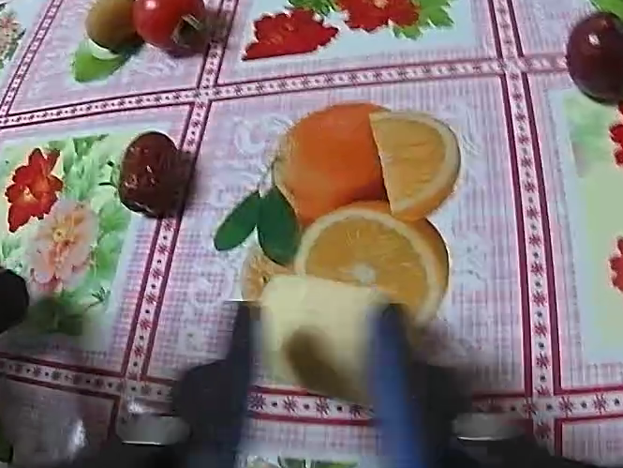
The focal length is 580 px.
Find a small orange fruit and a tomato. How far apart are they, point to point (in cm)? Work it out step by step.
Small orange fruit: at (326, 166), depth ≈ 19.7 cm
Tomato: at (170, 14), depth ≈ 23.6 cm
Gap across the image ≈ 9.3 cm
Depth gap = 23.6 − 19.7 = 3.9 cm
Straight-line distance = √(gap across the image² + depth gap²) = √(9.3² + 3.9²) = 10.1 cm
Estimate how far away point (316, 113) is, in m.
0.212
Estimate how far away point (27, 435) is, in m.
0.165
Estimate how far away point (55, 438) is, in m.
0.162
